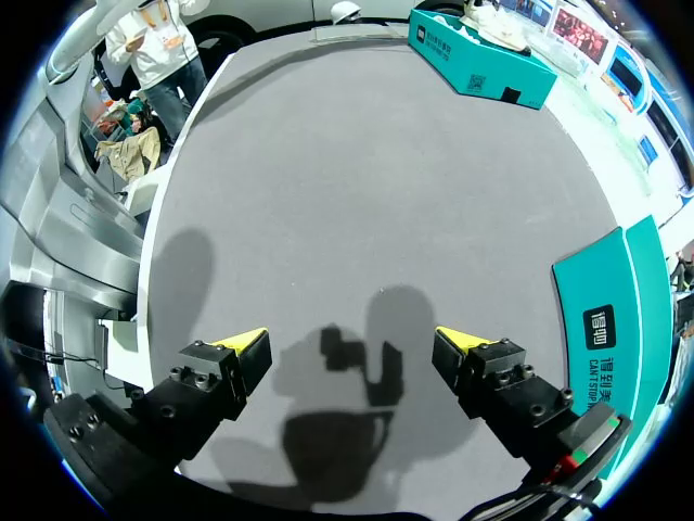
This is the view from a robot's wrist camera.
1. Need depth of the spot at pixel column 187, row 161 from the camera. I need it in centimeters. Roughly is fine. Number only.
34
2. Tell me the distance between the camera and the spot at pixel column 311, row 406. I need it in centimeters. Roughly is fine. Number only.
20
3. Which is nearest the camera out of the spot at pixel column 318, row 430 and the spot at pixel column 455, row 68?
spot at pixel column 318, row 430
4. Find the depth of the spot at pixel column 248, row 258. I need it in centimeters. Roughly is fine. Number only.
26
5. what depth is the spot at pixel column 478, row 212 at
I need it in centimeters. Roughly is fine. Number only.
28
6. What's the range from the camera to the spot at pixel column 425, row 125? I need it in centimeters. Roughly is fine. Number only.
34
7. Using depth, how far is the spot at pixel column 248, row 258 from the spot at pixel column 478, row 212? I need it in centimeters. Roughly is fine. Number only.
31
